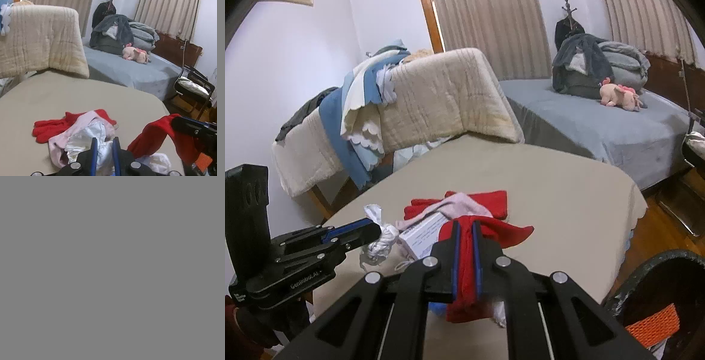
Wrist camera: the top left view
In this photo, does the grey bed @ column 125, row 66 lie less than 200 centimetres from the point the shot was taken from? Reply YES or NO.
YES.
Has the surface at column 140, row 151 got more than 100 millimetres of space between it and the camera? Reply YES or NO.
YES.
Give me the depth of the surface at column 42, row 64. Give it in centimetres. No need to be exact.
It's roughly 47 centimetres from the lens.
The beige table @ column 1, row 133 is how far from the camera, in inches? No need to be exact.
About 8 inches.
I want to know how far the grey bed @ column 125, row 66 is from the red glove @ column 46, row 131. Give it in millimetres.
approx 862 millimetres
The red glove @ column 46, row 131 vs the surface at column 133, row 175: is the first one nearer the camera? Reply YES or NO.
NO.
